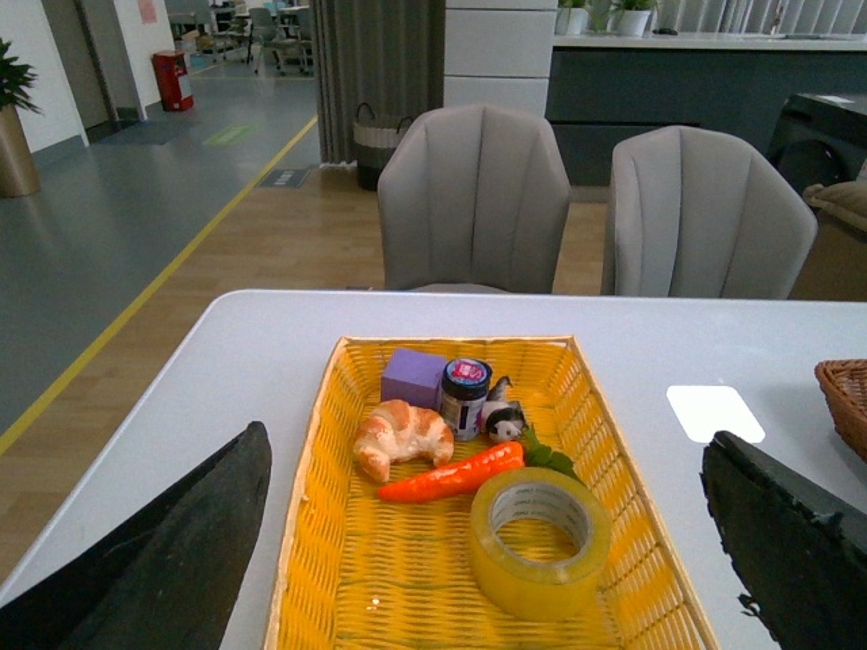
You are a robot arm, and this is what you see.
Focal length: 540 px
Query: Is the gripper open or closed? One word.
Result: Open
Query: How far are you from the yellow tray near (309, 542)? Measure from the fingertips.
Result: 0.347 meters
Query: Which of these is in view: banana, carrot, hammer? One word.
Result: Carrot
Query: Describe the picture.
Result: A yellow basket on a white table holds a croissant, a carrot, a roll of tape, a jar, a purple block and a small black-and-white animal figure, with two grey chairs behind the table.
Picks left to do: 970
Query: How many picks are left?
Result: There are 970 picks left.
